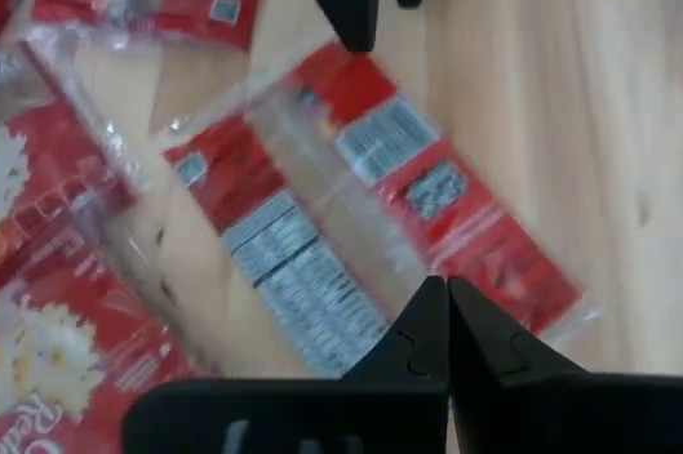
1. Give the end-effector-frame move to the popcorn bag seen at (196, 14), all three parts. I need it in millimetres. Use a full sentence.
In the tool frame, the popcorn bag seen at (196, 14) is offset from the fingertips by 112 millimeters to the left, 81 millimeters up and 134 millimeters forward.
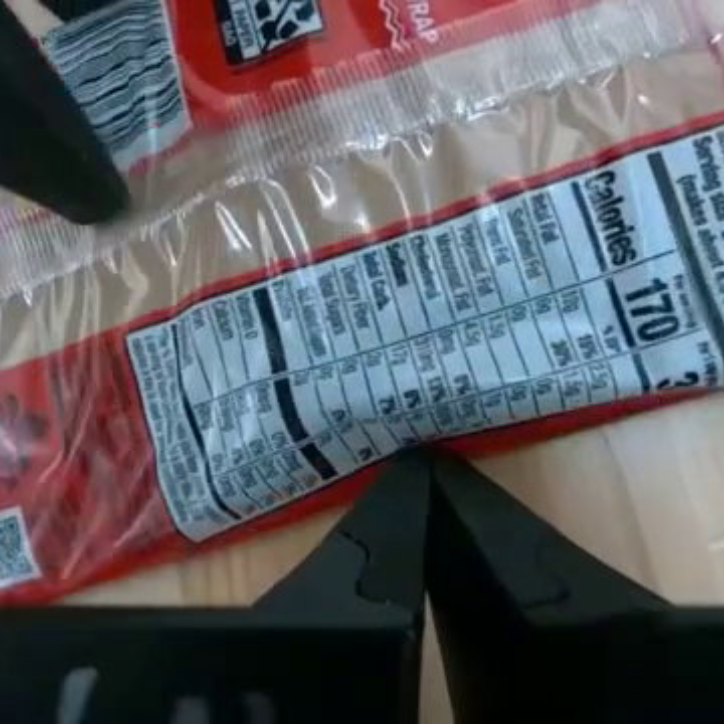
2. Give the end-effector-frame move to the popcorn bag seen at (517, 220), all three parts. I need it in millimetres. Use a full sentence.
In the tool frame, the popcorn bag seen at (517, 220) is offset from the fingertips by 14 millimeters to the right, 42 millimeters up and 4 millimeters forward.
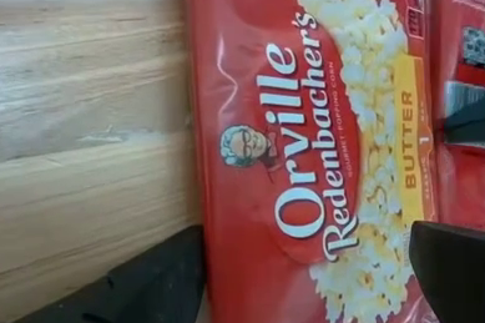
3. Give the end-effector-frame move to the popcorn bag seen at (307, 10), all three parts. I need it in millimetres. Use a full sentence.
In the tool frame, the popcorn bag seen at (307, 10) is offset from the fingertips by 2 millimeters to the right, 60 millimeters up and 37 millimeters forward.
